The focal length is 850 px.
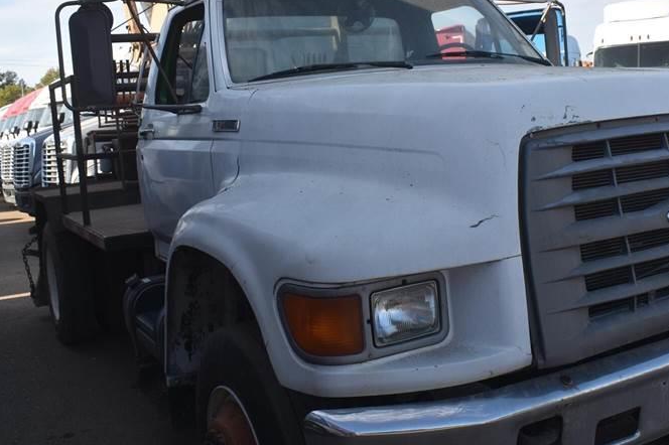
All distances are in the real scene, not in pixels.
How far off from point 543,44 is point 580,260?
10.4 ft

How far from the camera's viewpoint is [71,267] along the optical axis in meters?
6.13

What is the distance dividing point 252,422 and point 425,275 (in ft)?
2.57

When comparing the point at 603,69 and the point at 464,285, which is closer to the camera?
the point at 464,285

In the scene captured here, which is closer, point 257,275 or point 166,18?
point 257,275

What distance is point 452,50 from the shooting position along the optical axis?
395 centimetres

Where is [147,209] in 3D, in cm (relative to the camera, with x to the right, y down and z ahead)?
(-101, -7, 466)

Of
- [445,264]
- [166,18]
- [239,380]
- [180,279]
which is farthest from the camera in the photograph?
[166,18]

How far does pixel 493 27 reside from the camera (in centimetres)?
435

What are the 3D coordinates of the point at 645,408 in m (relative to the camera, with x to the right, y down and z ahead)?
(0.94, 0.56, 2.55)

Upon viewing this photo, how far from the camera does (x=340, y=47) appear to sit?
3.80 meters

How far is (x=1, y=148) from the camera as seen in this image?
19376mm

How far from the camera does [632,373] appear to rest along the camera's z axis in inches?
98.3

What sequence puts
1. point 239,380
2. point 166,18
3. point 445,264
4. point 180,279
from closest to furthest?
point 445,264, point 239,380, point 180,279, point 166,18

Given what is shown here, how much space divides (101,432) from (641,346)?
3.09 meters

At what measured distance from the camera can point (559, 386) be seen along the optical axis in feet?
8.01

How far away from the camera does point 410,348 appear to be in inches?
96.0

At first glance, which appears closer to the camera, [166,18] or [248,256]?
[248,256]

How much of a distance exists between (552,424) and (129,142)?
5867 mm

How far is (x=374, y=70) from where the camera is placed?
11.7 feet

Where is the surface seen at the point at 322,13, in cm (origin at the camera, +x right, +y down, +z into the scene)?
(-5, -98, 393)

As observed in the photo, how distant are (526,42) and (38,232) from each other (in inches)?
174

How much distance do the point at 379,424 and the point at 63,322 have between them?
14.7ft
